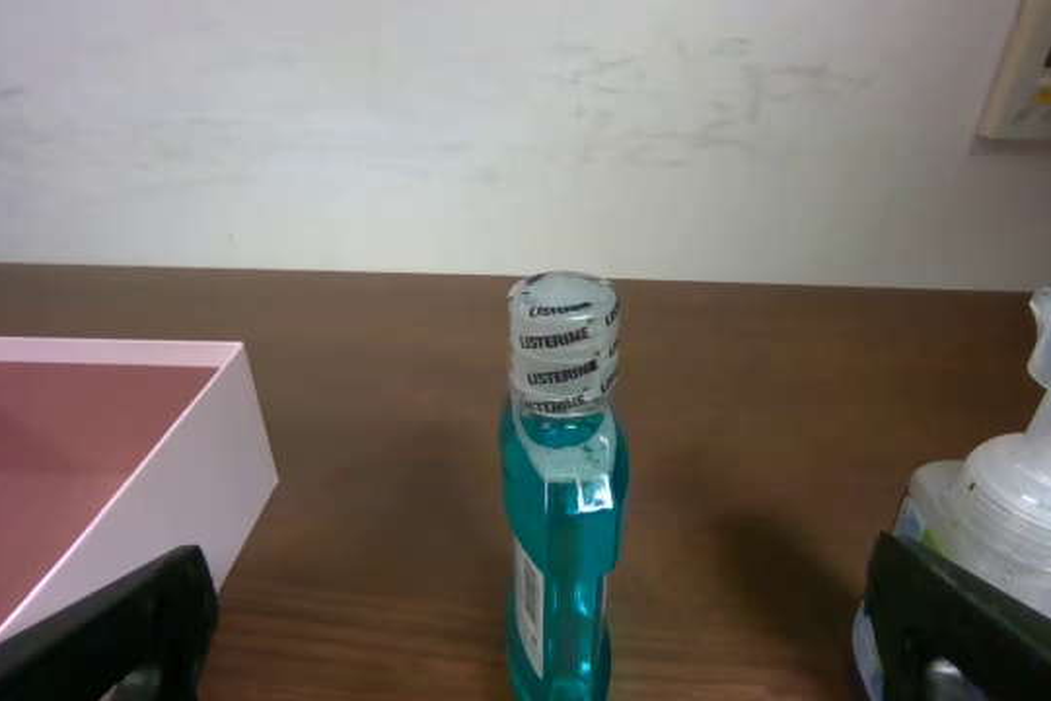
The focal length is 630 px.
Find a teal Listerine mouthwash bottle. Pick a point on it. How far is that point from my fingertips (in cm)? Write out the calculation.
Where the fingertips would meet: at (514, 580), depth: about 9.5 cm
Teal Listerine mouthwash bottle: at (563, 437), depth: about 17.8 cm
Forward = object depth - fingertip depth = 17.8 - 9.5 = 8.3 cm
Right of the fingertips: about 1.4 cm
Down from the fingertips: about -1.0 cm
Distance = sqrt(forward^2 + right^2 + down^2) = sqrt(8.3^2 + 1.4^2 + (-1.0)^2) = 8.5 cm
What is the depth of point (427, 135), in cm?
56.7
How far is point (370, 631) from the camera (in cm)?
28.0
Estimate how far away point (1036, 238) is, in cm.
56.2
